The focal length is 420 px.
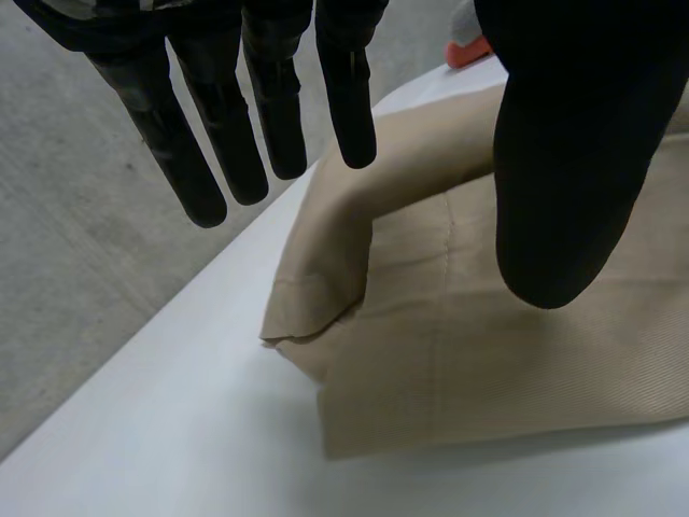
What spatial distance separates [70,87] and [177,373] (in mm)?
368

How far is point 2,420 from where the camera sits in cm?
40.1

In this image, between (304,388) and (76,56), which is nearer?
(304,388)

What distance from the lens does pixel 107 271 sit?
18.81 inches

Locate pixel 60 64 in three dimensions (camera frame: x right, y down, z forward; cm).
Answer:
(-31.8, -22.1, 46.7)

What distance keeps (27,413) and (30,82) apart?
0.343 meters

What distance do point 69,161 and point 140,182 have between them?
7.6 cm

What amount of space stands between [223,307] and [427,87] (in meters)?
0.485

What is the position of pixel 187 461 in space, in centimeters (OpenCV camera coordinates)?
(-8.1, 10.3, 21.6)

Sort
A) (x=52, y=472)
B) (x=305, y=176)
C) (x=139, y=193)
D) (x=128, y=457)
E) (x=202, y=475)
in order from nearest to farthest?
(x=202, y=475) < (x=128, y=457) < (x=52, y=472) < (x=139, y=193) < (x=305, y=176)

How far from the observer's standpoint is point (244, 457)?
194mm

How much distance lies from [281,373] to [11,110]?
42.7 cm

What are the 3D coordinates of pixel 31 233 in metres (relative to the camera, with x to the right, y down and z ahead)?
(-0.324, -0.030, 0.432)

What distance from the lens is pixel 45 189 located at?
0.445 m

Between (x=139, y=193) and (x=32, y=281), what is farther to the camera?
(x=139, y=193)

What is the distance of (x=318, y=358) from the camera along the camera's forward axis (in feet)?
0.734

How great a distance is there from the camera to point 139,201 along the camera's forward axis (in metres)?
0.511

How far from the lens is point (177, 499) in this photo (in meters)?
0.196

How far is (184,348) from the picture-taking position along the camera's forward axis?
0.352 meters

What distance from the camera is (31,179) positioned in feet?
1.436

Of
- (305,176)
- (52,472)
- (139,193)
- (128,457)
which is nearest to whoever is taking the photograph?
(128,457)

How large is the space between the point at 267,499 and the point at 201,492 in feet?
0.143

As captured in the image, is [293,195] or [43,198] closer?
[43,198]
